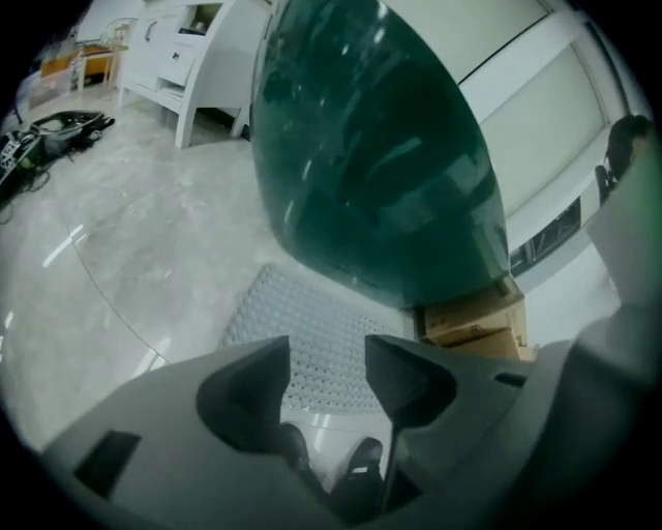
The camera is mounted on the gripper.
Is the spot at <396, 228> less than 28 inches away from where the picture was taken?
yes
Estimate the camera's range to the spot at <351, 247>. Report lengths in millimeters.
It's roughly 412 millimeters from the lens.
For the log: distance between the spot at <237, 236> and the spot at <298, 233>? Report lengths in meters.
They're about 0.220 meters apart.
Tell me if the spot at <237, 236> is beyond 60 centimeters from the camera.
no
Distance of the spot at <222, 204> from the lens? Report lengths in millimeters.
The spot at <222, 204> sits about 489 millimeters away.
